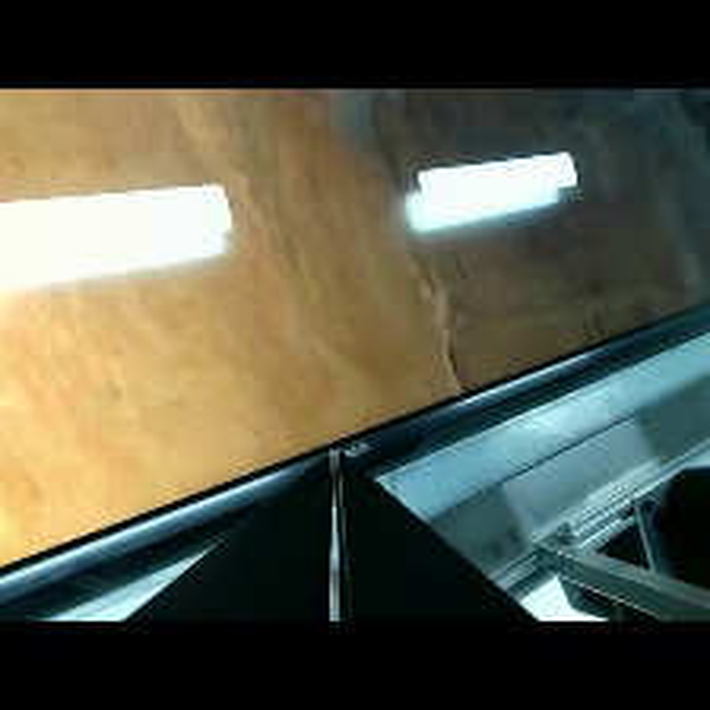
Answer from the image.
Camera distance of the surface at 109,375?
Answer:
approx. 15.5 inches
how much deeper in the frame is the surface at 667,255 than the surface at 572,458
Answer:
approx. 5.4 inches
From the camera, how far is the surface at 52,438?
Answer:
approx. 14.6 inches
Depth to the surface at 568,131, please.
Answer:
approx. 25.5 inches
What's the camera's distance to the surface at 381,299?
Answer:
approx. 19.8 inches
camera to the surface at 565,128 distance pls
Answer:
approx. 25.5 inches
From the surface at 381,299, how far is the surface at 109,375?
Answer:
approx. 7.5 inches
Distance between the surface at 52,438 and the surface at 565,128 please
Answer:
approx. 19.5 inches
